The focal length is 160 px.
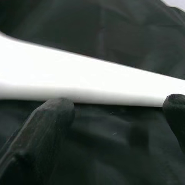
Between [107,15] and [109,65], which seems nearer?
[109,65]

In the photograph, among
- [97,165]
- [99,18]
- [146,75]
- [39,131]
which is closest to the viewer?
[39,131]

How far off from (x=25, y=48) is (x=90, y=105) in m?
0.062

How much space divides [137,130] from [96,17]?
0.166m

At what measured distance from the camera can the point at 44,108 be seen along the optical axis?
0.074 meters

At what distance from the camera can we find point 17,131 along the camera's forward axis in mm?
62

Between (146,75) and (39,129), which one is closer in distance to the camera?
(39,129)

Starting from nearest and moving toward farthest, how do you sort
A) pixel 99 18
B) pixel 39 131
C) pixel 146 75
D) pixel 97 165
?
pixel 39 131 < pixel 97 165 < pixel 146 75 < pixel 99 18

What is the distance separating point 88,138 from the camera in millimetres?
111

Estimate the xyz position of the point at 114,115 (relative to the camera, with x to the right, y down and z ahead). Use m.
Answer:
(0.018, 0.019, 0.129)

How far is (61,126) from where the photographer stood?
7.9 centimetres

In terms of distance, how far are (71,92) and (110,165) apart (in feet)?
0.184

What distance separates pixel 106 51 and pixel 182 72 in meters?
0.109

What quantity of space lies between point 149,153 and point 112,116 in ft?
0.131

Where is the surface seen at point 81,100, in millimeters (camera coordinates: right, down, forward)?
(-8, 6, 119)

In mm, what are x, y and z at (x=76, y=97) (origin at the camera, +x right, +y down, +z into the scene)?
(-12, 4, 115)

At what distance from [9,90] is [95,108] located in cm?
6.1

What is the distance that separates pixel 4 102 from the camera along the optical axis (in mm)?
106

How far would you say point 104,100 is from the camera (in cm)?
11.5

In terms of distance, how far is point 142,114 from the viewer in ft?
0.443

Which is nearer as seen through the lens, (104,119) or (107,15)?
(104,119)

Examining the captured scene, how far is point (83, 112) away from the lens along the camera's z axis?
12.3 centimetres

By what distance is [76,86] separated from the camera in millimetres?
111
